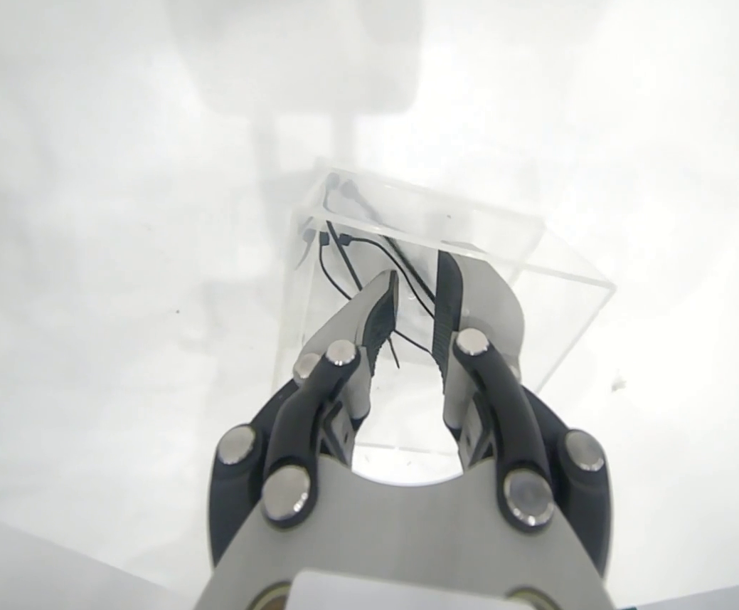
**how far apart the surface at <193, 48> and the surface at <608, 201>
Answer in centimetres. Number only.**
15.0

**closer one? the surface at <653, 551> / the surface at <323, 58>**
surface at <323, 58>

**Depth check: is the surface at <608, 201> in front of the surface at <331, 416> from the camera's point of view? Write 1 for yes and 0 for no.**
0

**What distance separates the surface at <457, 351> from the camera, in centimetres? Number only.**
7.7

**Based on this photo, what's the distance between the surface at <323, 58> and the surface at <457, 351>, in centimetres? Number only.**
9.3

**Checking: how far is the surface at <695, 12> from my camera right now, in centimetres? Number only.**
7.4

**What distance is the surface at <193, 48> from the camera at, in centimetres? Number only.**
9.1

